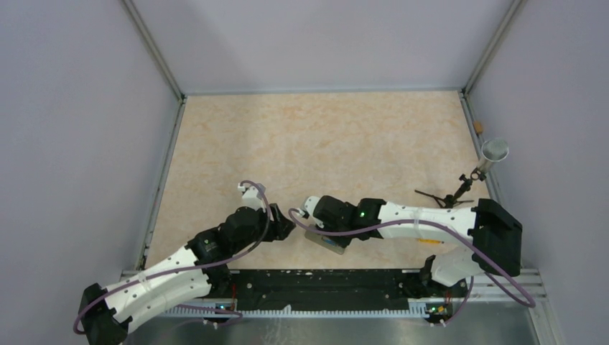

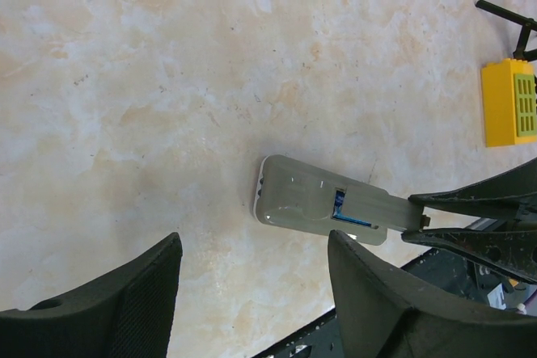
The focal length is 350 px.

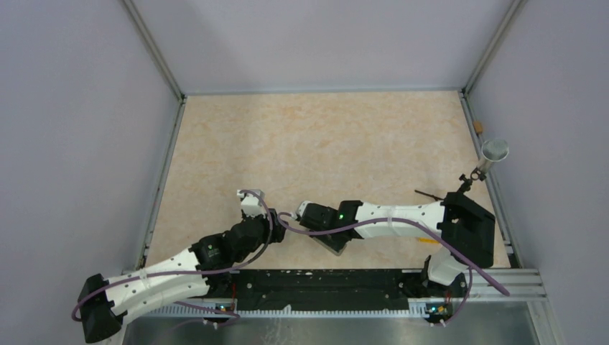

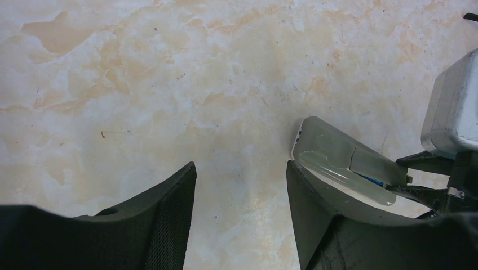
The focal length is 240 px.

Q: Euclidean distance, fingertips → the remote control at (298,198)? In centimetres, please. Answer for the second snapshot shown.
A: About 10 cm
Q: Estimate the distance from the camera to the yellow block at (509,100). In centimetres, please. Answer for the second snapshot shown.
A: About 40 cm
